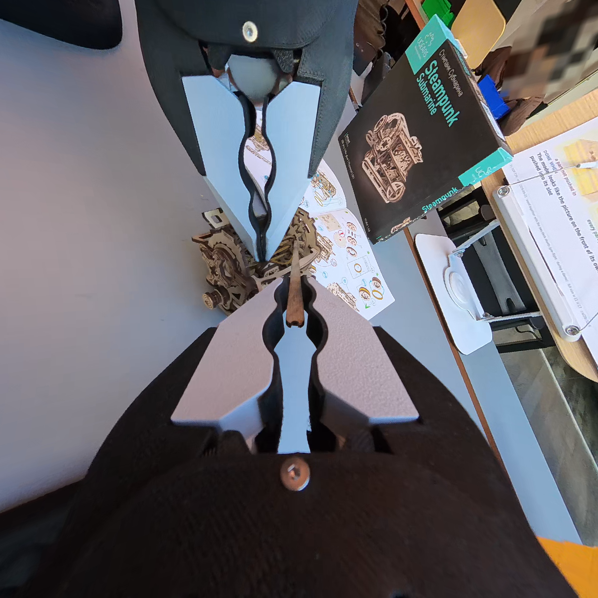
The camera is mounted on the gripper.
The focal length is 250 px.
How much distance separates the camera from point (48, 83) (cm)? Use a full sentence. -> In camera coordinates, point (48, 83) has a depth of 19.5 cm.
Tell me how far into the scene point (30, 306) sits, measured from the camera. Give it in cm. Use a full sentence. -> Point (30, 306) has a depth from the camera of 14.9 cm.
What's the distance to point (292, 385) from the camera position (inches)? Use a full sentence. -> The camera sees point (292, 385) at a depth of 9.0 in.
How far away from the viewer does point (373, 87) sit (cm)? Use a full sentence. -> Point (373, 87) lies at roughly 49.0 cm from the camera.
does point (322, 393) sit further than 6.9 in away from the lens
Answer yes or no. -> No
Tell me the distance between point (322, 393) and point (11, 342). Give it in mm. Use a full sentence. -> Measured point to point, point (322, 393) and point (11, 342) are 182 mm apart.
